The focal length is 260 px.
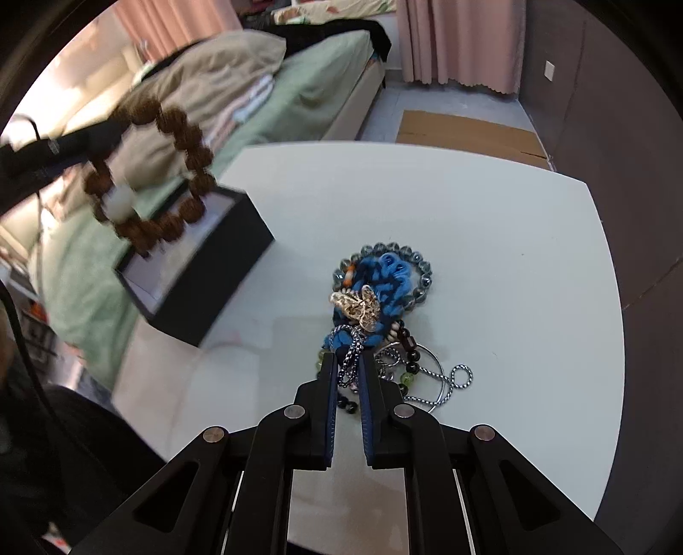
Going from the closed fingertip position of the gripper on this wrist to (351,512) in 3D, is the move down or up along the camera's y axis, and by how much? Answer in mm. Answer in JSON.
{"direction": "down", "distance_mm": 100}

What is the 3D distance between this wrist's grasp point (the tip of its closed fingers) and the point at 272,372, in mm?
72

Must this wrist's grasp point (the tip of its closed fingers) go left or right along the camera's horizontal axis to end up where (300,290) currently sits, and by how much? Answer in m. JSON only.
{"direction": "left", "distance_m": 0.035}

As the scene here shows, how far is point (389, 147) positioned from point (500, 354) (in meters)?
0.235

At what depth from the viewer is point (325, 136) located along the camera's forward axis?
1.986 ft

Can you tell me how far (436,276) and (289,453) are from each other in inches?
6.11

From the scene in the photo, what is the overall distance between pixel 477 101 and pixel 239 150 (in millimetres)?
1410

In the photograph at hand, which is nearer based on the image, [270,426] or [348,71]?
[270,426]

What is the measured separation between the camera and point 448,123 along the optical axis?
0.960 metres

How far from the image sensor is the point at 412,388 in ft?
0.504

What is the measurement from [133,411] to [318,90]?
0.718 meters

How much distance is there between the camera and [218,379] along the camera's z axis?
0.589ft

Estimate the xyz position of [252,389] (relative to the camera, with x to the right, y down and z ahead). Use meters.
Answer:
(-0.067, 0.069, 0.172)

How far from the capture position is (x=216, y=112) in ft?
1.235

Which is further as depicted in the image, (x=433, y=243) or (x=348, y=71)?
(x=348, y=71)

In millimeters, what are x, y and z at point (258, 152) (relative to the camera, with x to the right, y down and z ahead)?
(-117, -190, 304)

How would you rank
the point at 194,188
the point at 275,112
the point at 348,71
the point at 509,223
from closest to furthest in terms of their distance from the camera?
the point at 194,188
the point at 509,223
the point at 275,112
the point at 348,71

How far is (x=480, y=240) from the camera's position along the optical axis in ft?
0.615

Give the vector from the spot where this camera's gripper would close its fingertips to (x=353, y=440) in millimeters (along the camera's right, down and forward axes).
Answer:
(4, 54, 16)

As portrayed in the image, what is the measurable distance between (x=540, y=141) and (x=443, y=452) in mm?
1408

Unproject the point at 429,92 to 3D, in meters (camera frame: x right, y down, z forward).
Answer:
(0.485, -1.159, 1.128)

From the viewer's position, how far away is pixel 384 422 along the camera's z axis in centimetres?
7.7

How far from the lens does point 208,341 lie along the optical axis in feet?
0.643

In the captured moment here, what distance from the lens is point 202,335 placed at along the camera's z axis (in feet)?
0.648

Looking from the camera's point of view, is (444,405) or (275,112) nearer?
(444,405)

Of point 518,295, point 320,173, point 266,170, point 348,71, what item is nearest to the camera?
point 518,295

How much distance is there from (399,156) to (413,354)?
204mm
